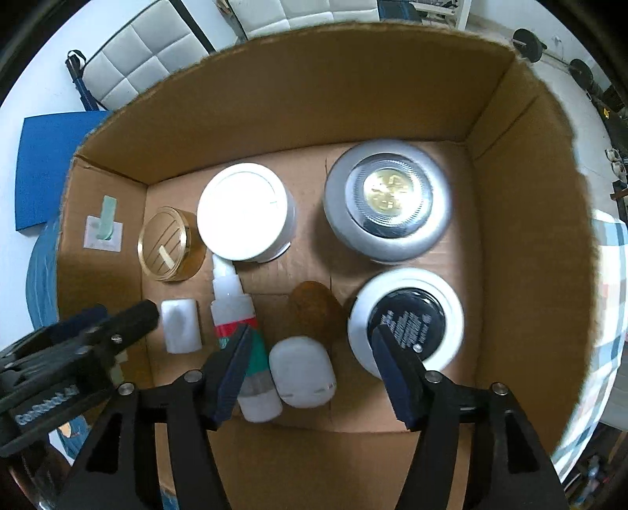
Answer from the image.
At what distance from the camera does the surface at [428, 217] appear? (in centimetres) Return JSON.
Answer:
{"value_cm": 10.6}
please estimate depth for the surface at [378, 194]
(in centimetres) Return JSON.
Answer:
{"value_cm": 10.9}
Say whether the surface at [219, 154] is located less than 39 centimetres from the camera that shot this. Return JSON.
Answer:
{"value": true}
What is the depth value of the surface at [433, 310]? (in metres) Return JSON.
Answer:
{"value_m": 0.126}
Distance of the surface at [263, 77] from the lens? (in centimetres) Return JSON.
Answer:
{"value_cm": 9.8}
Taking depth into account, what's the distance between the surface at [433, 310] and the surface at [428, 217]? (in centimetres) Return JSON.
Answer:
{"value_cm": 5.4}
